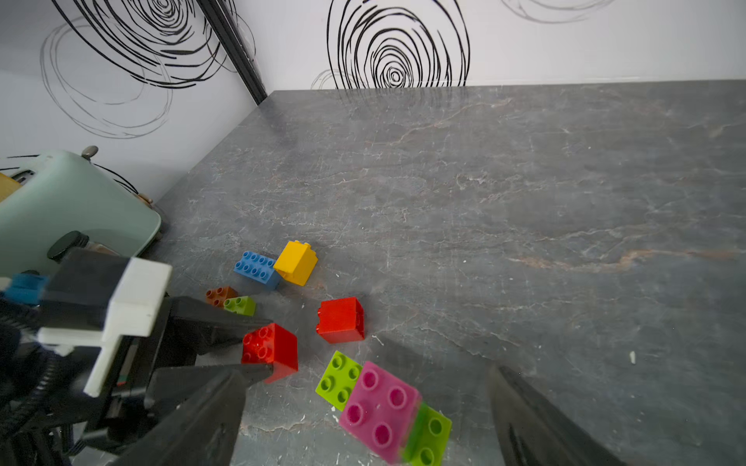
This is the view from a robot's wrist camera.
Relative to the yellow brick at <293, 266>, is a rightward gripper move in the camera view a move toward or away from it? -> Away from.
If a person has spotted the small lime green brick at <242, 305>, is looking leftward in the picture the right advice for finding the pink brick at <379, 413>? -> No.
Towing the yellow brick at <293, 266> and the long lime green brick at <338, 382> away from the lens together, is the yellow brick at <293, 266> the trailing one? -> No.
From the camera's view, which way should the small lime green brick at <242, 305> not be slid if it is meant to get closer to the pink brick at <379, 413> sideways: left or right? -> Left.
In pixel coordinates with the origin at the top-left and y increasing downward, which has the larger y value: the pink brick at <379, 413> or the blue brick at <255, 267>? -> The pink brick.
